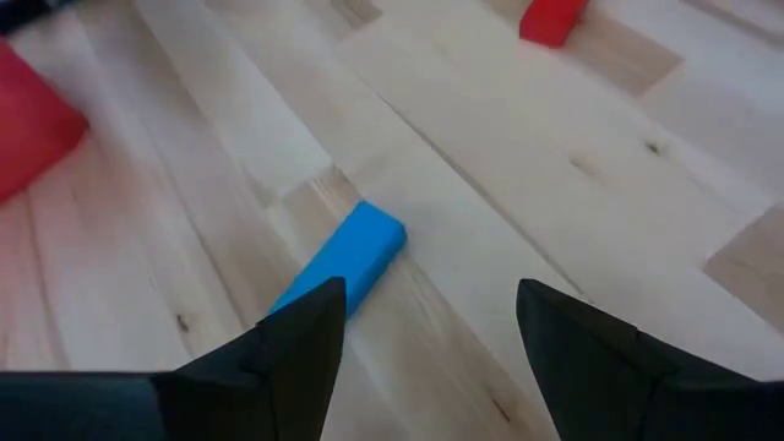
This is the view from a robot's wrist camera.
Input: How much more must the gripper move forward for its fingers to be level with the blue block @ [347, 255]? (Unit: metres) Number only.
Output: 0.056
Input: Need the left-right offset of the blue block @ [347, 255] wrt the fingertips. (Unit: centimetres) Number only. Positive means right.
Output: -3.1
